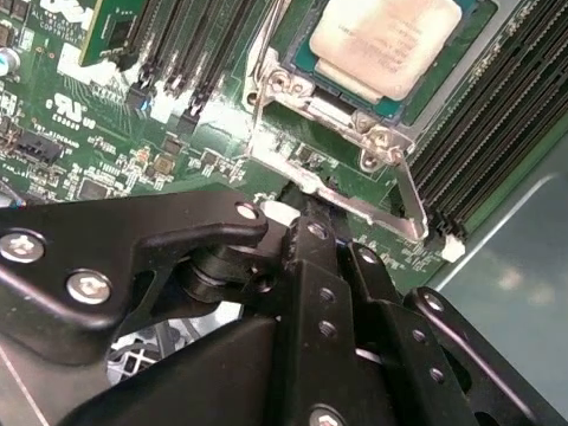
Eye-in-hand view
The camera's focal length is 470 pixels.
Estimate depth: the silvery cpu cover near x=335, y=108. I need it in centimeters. About 18.4 cm.
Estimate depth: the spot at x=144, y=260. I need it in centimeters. About 8.7 cm.
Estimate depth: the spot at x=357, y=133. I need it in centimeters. About 19.0 cm.
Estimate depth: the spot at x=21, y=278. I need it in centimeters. About 6.4 cm.
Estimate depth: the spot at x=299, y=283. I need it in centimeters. About 9.2 cm.
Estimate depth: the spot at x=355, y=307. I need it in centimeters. About 11.0 cm.
